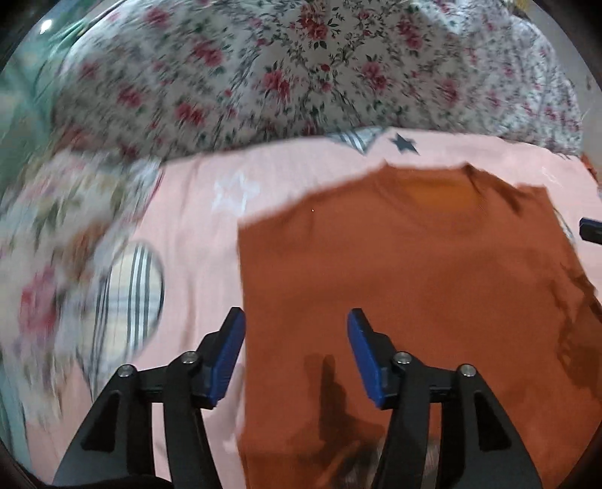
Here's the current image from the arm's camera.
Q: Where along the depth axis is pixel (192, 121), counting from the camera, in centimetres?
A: 28.4 centimetres.
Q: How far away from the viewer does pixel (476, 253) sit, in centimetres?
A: 19.4 centimetres.
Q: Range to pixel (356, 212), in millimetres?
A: 222 millimetres.
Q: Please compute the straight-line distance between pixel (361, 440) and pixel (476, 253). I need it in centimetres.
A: 21.1 centimetres.
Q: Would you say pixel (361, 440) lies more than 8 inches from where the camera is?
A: Nope.
